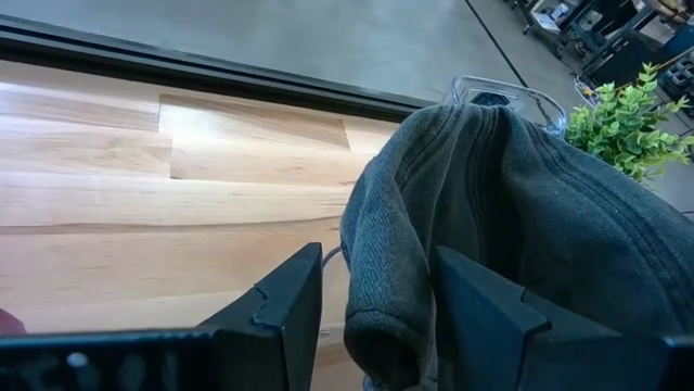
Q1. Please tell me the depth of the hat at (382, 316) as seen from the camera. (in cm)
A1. approximately 9.4 cm

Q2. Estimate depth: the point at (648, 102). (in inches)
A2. approximately 14.4 in

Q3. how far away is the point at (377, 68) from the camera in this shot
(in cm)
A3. approximately 226.1 cm

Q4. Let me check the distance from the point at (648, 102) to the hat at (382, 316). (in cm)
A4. approximately 43.1 cm

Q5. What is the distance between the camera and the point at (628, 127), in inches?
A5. approximately 14.6 in

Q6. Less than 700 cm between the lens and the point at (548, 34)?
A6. yes

